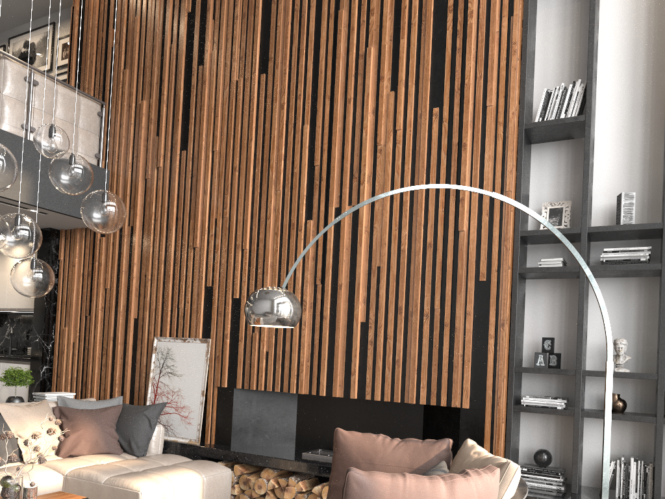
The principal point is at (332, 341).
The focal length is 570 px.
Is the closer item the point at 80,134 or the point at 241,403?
the point at 241,403

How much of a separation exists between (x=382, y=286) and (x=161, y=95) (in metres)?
3.32

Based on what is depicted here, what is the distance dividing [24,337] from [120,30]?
4.03 metres

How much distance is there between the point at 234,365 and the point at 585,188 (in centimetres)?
327

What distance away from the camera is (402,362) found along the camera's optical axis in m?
4.52

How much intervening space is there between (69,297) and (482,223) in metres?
4.65

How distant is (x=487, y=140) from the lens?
4262 millimetres

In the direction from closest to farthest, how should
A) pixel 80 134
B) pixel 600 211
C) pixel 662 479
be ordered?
pixel 662 479
pixel 600 211
pixel 80 134

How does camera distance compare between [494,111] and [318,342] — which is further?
[318,342]

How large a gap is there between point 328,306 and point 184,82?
115 inches

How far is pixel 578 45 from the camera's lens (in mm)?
4459

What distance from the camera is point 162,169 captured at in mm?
5831

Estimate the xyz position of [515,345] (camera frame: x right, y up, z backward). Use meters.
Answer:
(1.37, -0.03, -4.25)

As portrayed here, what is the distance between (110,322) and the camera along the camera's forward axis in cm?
607

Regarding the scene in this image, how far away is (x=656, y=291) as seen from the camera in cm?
413

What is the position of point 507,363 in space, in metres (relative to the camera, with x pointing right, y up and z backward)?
(1.31, -0.16, -4.26)

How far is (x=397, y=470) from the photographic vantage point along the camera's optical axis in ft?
11.0

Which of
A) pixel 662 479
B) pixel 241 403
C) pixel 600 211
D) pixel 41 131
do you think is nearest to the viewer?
pixel 41 131

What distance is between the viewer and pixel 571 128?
4259mm

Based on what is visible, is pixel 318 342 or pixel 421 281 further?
pixel 318 342

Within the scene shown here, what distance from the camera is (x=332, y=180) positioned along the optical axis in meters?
4.86

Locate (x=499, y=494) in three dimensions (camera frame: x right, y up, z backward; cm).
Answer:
(77, -70, -262)

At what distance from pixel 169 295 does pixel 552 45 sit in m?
4.06
